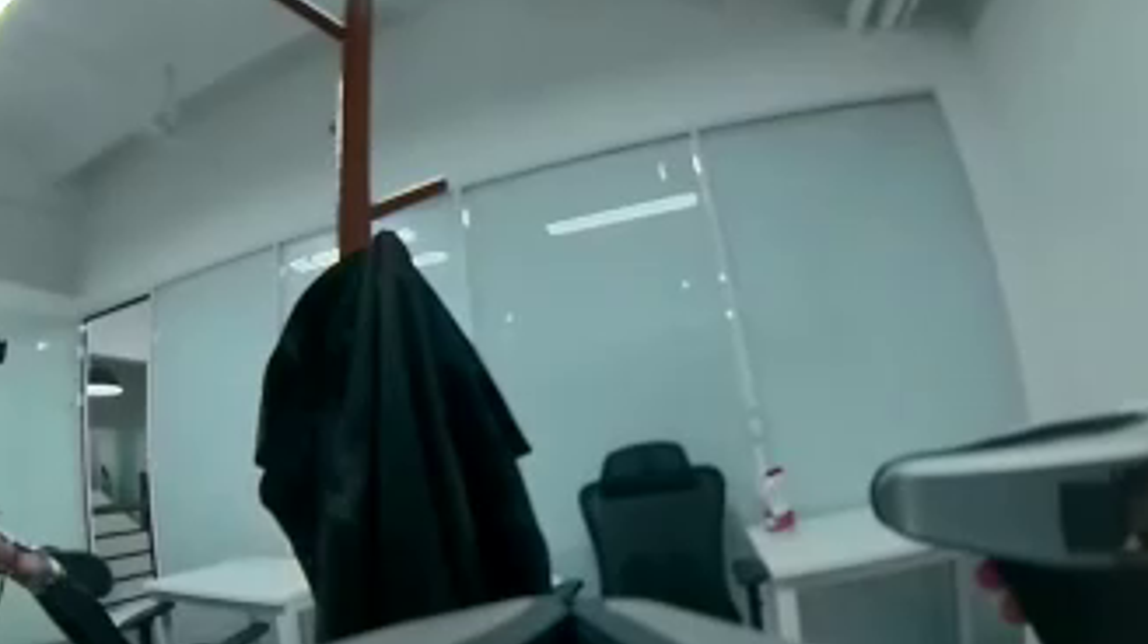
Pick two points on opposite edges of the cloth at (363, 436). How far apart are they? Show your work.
Actual span ≈ 19.3 cm
Edge pixels: (257, 461), (506, 404)
Span in the image = √((506 - 257)² + (461 - 404)²) = 255 px
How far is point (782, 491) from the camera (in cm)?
182.0
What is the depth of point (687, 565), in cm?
178.5
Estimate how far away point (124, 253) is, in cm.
301.5
